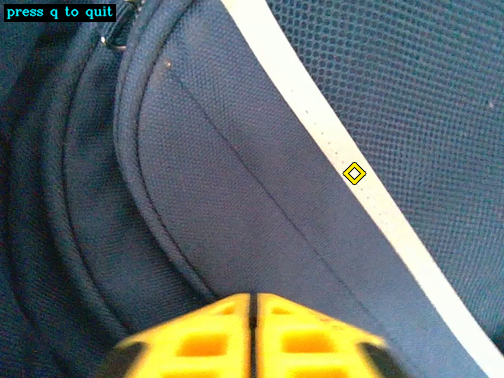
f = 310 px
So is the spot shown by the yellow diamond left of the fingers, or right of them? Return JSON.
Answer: {"estimate": "right"}
